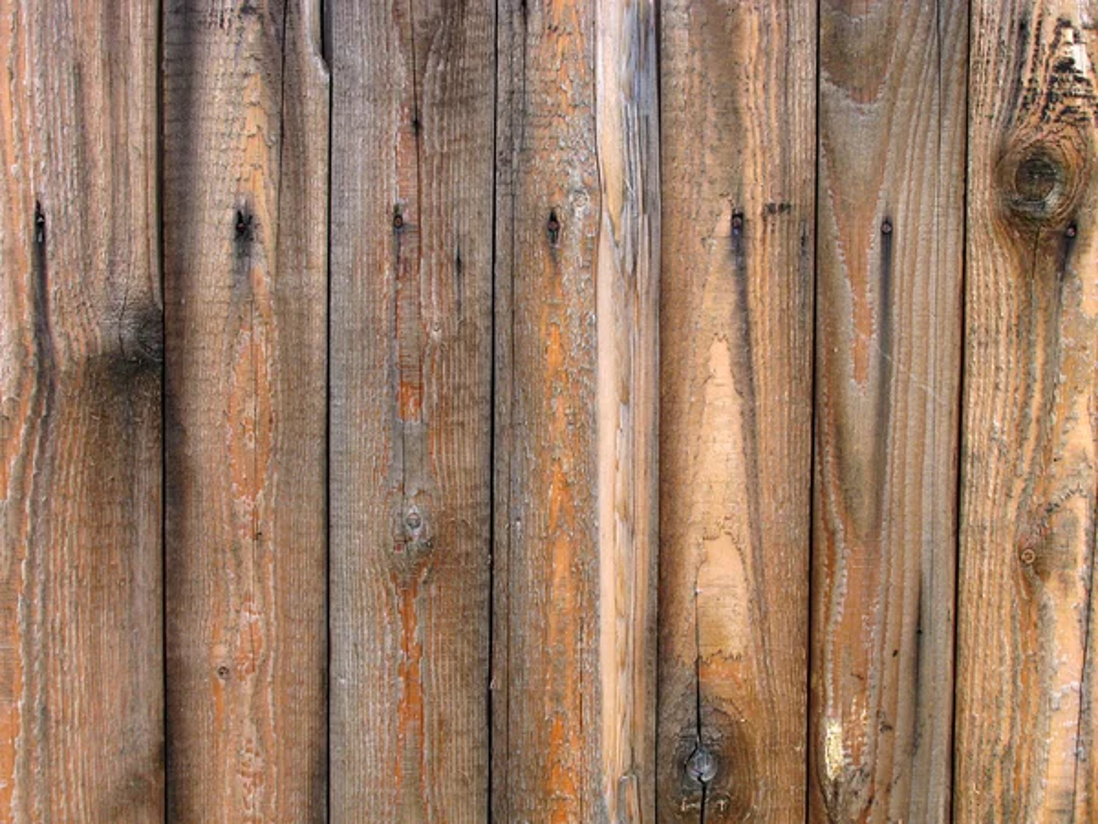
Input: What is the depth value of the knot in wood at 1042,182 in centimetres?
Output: about 92.7 cm
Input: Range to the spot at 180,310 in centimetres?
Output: about 94.2 cm
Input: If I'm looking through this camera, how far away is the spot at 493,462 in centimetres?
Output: about 94.0 cm
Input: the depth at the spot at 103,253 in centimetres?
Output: about 93.2 cm
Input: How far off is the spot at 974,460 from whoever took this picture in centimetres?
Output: about 93.7 cm
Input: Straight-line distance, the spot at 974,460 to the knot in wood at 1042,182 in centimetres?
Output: about 17.5 cm
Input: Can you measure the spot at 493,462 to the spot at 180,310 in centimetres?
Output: about 21.6 cm
